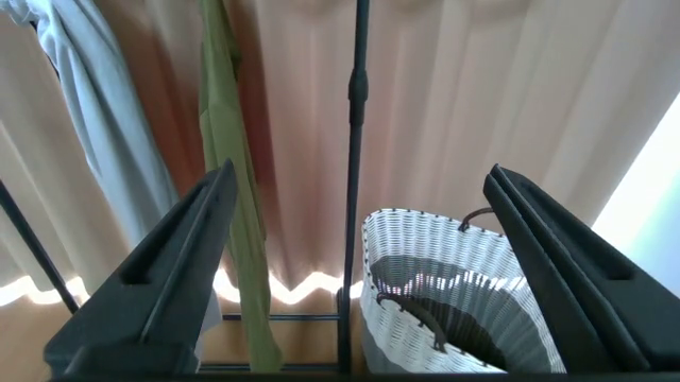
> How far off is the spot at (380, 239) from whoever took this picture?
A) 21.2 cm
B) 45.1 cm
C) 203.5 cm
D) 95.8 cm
D) 95.8 cm
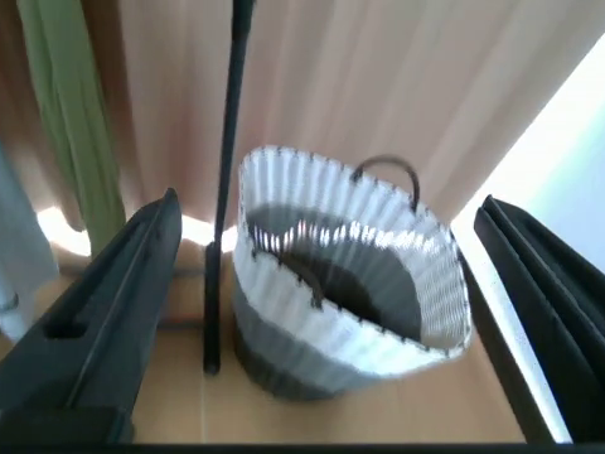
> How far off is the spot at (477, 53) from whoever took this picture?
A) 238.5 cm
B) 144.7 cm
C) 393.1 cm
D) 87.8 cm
D) 87.8 cm
